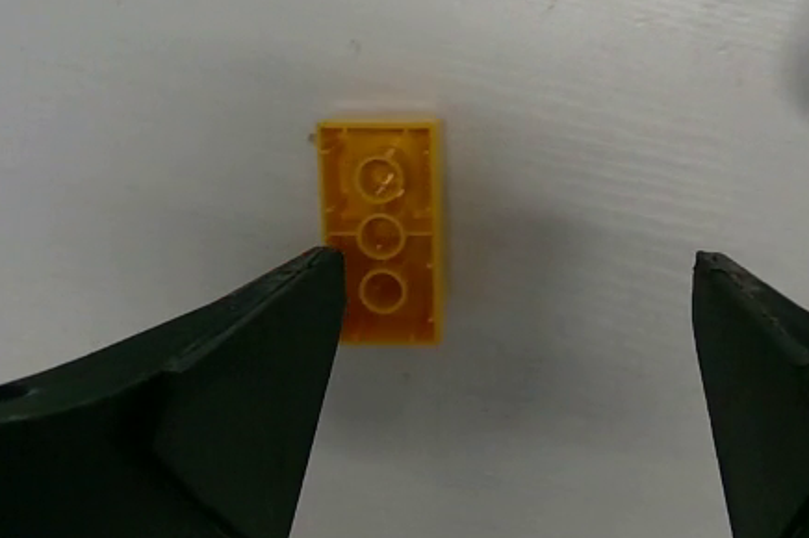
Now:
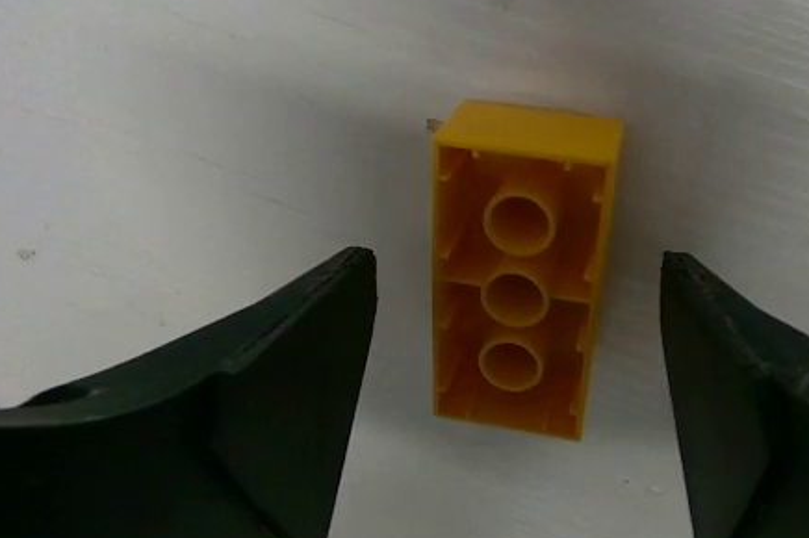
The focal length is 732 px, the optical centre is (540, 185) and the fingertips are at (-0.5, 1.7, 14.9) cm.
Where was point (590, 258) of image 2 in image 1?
[429, 201]
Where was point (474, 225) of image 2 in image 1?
[348, 188]
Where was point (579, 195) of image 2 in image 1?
[416, 157]
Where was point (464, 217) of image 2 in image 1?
[341, 184]
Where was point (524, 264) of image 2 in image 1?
[384, 209]
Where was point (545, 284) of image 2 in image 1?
[401, 223]
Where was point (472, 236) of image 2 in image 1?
[347, 197]
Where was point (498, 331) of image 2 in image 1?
[371, 265]
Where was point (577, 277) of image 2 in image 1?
[422, 214]
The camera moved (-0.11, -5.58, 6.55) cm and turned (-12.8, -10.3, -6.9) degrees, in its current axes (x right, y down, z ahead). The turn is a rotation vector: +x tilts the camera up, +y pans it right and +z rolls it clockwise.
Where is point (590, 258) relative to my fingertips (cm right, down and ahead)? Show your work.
Match in image 1: (429, 201)
Lens distortion: small
Without the rotation = (429, 201) rotated by (12.8, 10.3, 6.9) degrees = (570, 30)
Parallax in y = 30 - 258 = -228 px
Pixels from centre = 30 - 185 = -155 px
Depth = (focal length × move down - pixels from centre × move ahead) / parallax = (732 × (-5.58) - (-155) × 6.55) / (-228) = (-4084.56 - (-1015.25)) / (-228) = -3069.31 / (-228) = 13.5 cm
Right of the camera = (x - centre x) × depth / focal length = (590 - 540) × 13.5 / 732 = 0.9 cm
Down from the camera = (y - centre y) × depth / focal length = (258 - 185) × 13.5 / 732 = 1.3 cm
From the fingertips = (right, down, depth) - fingertips = (0.9, 1.3, 13.5) - (-0.5, 1.7, 14.9) = (1.4, -0.4, -1.4) cm
Between the fingers? maybe
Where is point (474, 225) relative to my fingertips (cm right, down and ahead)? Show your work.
Match in image 1: (348, 188)
Lens distortion: small
Without the rotation = (348, 188) rotated by (12.8, 10.3, 6.9) degrees = (492, 9)
Parallax in y = 9 - 225 = -216 px
Pixels from centre = 9 - 185 = -176 px
Depth = (focal length × move down - pixels from centre × move ahead) / parallax = (732 × (-5.58) - (-176) × 6.55) / (-216) = (-4084.56 - (-1152.8)) / (-216) = -2931.76 / (-216) = 13.6 cm
Right of the camera = (x - centre x) × depth / focal length = (474 - 540) × 13.6 / 732 = -1.2 cm
Down from the camera = (y - centre y) × depth / focal length = (225 - 185) × 13.6 / 732 = 0.7 cm
From the fingertips = (right, down, depth) - fingertips = (-1.2, 0.7, 13.6) - (-0.5, 1.7, 14.9) = (-0.7, -1.0, -1.3) cm
Between the fingers? maybe
